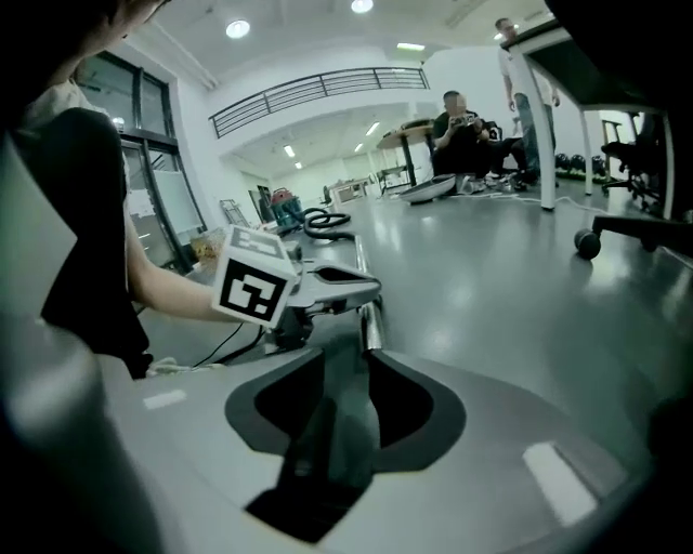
- sensor-to-point at (325, 212) distance: 137 cm
- larger camera distance the point at (405, 208) or the point at (406, 223): the point at (405, 208)
- camera depth of the point at (400, 232): 60 cm
- the point at (430, 284) depth value: 29 cm
